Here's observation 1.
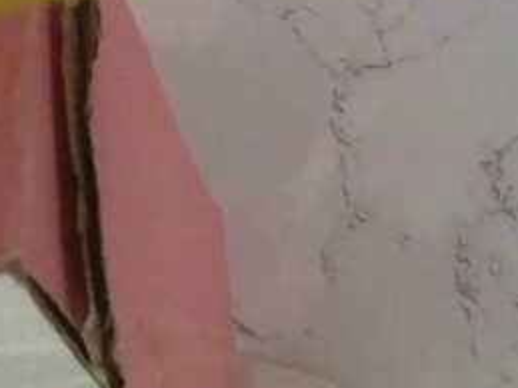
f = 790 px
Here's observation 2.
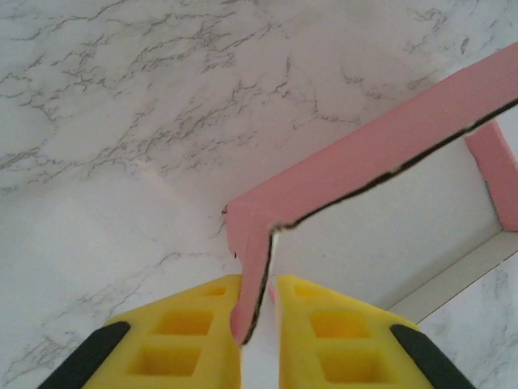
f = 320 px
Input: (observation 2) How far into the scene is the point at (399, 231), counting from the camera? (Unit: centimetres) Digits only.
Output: 24
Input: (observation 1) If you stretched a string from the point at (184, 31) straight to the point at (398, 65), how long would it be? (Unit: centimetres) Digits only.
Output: 5
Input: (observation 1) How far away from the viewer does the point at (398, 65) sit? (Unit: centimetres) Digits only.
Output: 18
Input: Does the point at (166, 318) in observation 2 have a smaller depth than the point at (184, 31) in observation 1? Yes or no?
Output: Yes.
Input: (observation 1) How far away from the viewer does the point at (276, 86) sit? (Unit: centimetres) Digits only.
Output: 18
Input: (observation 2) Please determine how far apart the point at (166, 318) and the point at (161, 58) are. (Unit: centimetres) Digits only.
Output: 20
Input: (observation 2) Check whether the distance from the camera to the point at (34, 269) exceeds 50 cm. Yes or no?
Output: No.
